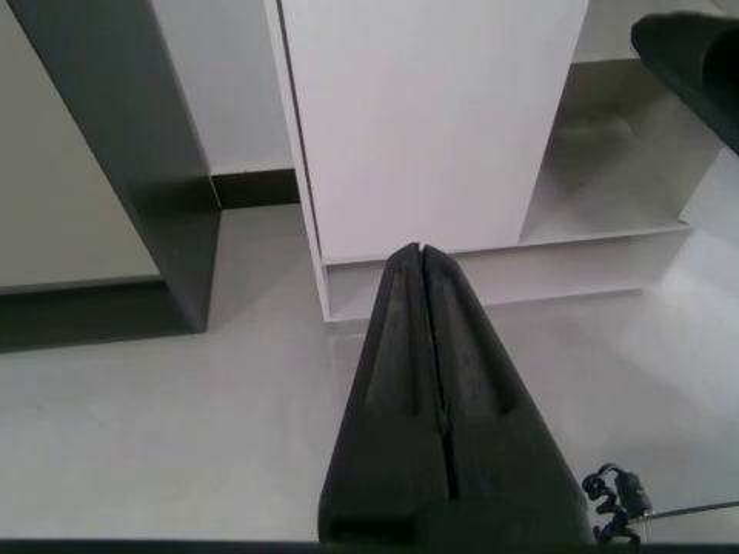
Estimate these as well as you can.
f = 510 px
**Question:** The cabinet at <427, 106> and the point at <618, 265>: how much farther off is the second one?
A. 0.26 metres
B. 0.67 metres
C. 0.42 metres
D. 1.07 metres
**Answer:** A

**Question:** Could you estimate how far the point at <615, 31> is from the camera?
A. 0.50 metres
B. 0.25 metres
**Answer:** A

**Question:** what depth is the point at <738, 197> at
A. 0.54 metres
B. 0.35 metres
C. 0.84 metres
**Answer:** A

